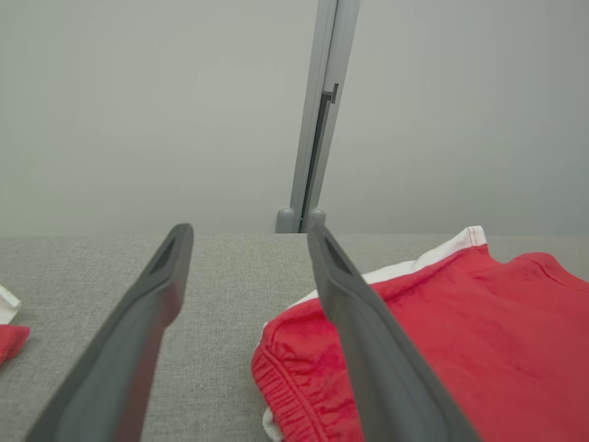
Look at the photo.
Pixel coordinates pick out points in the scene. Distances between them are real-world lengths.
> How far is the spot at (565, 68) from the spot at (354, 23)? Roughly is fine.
44 cm
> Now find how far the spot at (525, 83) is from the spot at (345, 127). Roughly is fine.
36 cm
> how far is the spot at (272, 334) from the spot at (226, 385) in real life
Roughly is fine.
5 cm
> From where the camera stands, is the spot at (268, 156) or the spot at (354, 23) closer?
The spot at (354, 23)
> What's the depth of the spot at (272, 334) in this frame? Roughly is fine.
17 cm
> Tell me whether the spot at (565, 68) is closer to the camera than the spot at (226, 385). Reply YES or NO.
NO
